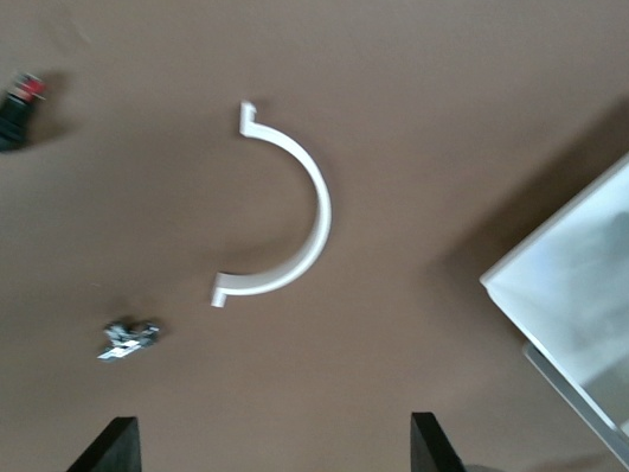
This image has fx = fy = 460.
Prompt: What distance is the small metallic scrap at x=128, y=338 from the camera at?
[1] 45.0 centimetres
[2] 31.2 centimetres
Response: 1

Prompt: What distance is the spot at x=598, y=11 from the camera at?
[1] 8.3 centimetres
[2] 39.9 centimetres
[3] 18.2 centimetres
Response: 2

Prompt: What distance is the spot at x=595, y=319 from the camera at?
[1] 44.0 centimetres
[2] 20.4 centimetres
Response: 1

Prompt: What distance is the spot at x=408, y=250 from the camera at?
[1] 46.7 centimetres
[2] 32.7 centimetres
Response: 1

